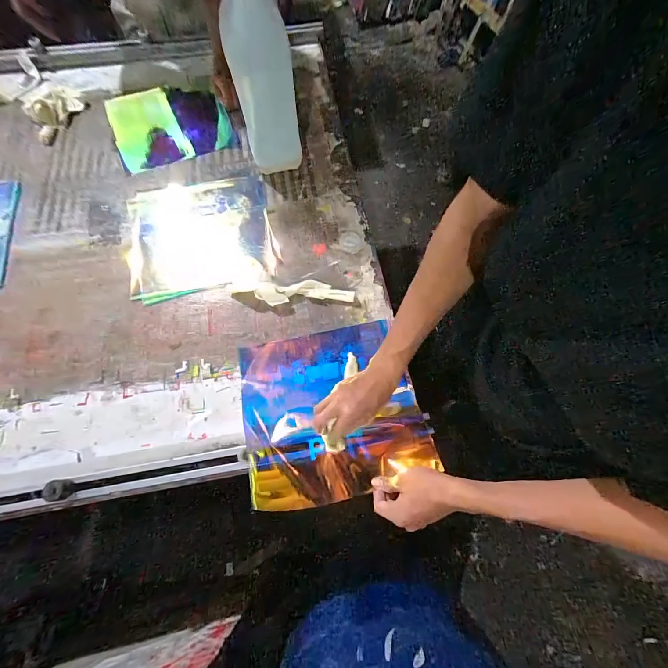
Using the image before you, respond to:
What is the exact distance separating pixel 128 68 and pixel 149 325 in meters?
0.845

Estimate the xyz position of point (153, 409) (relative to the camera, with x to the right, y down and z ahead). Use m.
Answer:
(-0.327, 0.136, 0.573)

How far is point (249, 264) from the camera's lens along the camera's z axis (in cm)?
65.5

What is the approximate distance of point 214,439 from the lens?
1.811 feet

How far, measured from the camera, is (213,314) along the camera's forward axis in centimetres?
64.0

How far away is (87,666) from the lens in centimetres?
61.4

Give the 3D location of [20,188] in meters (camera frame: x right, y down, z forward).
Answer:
(-0.726, -0.338, 0.734)

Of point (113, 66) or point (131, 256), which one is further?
point (113, 66)

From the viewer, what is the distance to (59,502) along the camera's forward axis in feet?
1.576

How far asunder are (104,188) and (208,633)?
3.231ft

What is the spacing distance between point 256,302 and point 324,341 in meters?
0.160

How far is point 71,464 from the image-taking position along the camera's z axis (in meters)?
0.536

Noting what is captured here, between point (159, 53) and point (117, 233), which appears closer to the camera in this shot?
point (117, 233)

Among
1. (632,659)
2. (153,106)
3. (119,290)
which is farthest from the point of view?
(153,106)

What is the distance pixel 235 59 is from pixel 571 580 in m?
1.232

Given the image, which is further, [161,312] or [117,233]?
[117,233]

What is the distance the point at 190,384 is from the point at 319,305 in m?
0.289

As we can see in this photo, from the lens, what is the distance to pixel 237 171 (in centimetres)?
78.3

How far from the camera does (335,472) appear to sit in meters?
0.504

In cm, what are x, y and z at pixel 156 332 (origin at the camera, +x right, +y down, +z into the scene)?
(-35.1, -0.4, 62.7)

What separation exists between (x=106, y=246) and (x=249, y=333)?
394mm

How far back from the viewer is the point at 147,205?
73.5 centimetres

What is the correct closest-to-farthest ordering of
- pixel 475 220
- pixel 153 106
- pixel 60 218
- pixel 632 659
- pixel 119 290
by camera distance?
pixel 475 220, pixel 632 659, pixel 119 290, pixel 60 218, pixel 153 106
